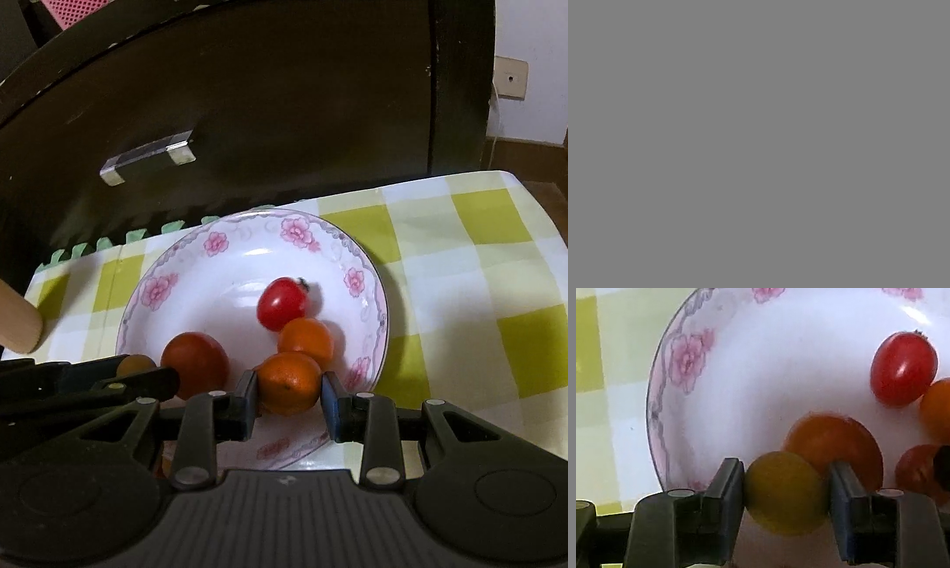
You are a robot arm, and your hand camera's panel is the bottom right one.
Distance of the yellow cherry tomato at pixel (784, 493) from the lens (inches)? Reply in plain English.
The z-distance from the camera to the yellow cherry tomato at pixel (784, 493) is 5.5 inches.
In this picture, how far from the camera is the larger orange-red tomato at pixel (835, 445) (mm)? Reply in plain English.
The distance between the lens and the larger orange-red tomato at pixel (835, 445) is 173 millimeters.
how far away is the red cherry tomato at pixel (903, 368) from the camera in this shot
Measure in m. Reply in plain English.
The red cherry tomato at pixel (903, 368) appears at a camera distance of 0.216 meters.
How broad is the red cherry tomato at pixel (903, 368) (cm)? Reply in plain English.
Side to side, the width of the red cherry tomato at pixel (903, 368) is about 3.6 centimeters.
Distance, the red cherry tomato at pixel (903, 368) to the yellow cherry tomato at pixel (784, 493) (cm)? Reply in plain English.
A straight line from the red cherry tomato at pixel (903, 368) to the yellow cherry tomato at pixel (784, 493) would be 10.0 centimeters long.
